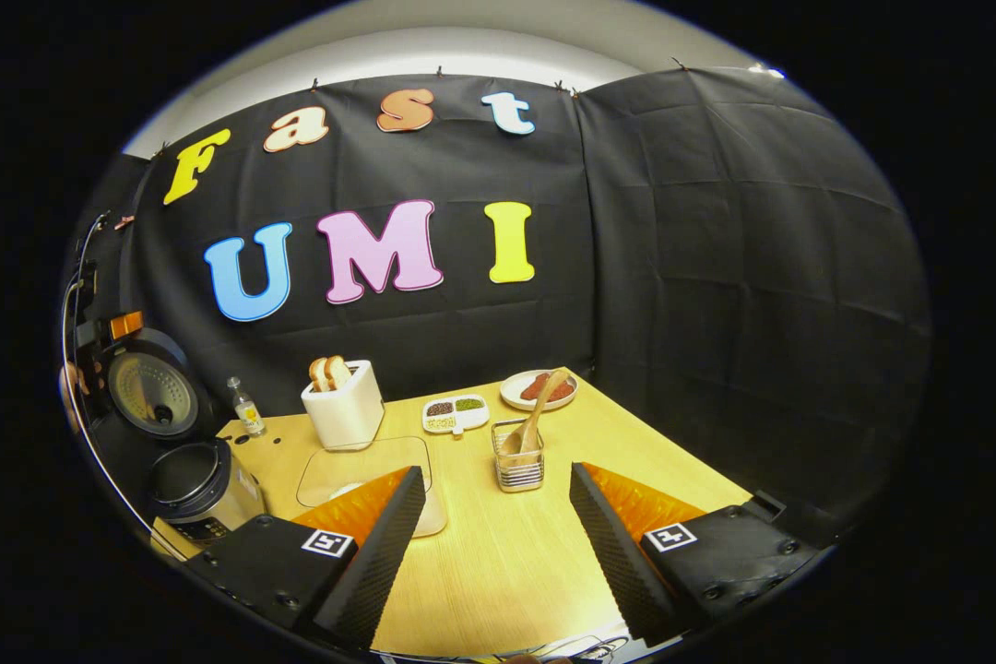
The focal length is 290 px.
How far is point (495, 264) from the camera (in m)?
0.974
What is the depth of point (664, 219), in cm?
80.1
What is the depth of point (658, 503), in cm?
8.2
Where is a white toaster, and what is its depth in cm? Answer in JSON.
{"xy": [344, 413], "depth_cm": 56.6}
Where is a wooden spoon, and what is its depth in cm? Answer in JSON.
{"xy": [532, 415], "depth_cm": 46.8}
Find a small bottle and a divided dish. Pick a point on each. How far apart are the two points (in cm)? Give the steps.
Small bottle: at (247, 415), depth ≈ 58.8 cm
Divided dish: at (456, 415), depth ≈ 71.4 cm
Offset across the image ≈ 60.4 cm
Depth offset = 71.4 − 58.8 = 12.6 cm
Straight-line distance = √(offset across the image² + depth offset²) = √(60.4² + 12.6²) = 61.7 cm
